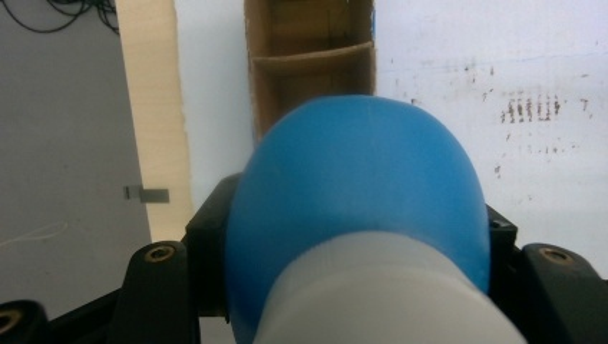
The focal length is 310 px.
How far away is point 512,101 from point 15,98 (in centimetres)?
149.5

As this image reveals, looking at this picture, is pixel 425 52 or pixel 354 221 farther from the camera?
pixel 425 52

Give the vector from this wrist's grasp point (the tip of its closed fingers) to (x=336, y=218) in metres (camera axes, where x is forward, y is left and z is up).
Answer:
(-0.047, 0.003, -0.002)

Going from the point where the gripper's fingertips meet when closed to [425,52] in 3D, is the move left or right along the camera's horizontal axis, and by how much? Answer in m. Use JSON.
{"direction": "right", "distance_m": 0.142}

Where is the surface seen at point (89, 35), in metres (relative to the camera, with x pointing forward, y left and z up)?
(1.049, 0.730, 0.467)

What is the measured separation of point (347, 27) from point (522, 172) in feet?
0.97

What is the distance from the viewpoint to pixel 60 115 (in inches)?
43.49

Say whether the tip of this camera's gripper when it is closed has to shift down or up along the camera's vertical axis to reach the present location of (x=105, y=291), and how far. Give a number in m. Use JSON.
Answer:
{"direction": "down", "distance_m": 0.462}

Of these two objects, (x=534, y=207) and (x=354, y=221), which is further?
(x=534, y=207)

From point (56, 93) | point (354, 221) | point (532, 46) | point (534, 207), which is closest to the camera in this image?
point (354, 221)

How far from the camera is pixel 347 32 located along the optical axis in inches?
15.38

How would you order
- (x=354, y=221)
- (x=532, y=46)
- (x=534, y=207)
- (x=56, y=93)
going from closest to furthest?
(x=354, y=221) → (x=532, y=46) → (x=534, y=207) → (x=56, y=93)

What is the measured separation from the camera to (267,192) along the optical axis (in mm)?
72

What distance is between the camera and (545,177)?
0.41 metres

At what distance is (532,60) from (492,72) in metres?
0.05

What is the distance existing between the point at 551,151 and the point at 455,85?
15.4 centimetres

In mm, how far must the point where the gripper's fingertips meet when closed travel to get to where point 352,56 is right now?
188

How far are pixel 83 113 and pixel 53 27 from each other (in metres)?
0.30

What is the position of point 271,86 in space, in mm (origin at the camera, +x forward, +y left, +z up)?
(341, 36, 94)

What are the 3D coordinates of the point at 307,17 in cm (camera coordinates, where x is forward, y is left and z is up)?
(38.9, -0.4, 19.4)

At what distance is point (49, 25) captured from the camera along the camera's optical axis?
1058 millimetres

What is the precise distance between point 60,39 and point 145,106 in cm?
94.8

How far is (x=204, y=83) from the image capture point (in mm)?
418

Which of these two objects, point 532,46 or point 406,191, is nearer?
point 406,191

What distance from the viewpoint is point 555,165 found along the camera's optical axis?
1.324 ft

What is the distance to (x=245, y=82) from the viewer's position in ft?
1.36

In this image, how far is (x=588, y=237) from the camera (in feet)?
1.37
